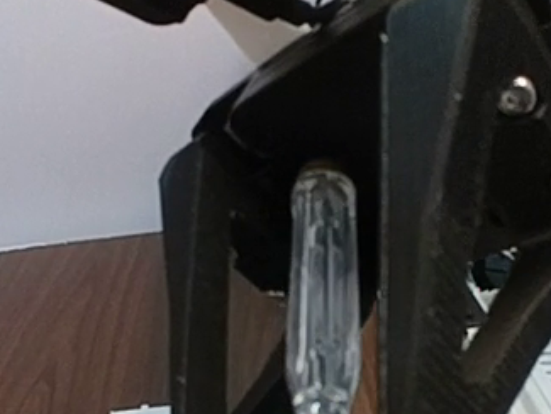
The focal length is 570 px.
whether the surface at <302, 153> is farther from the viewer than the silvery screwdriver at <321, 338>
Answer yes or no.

yes

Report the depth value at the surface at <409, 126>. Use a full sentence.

The estimated depth of the surface at <409, 126> from the camera is 3.2 in.

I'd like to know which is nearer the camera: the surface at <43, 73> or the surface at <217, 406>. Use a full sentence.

For the surface at <43, 73> versus the surface at <217, 406>, closer to the camera is the surface at <217, 406>.

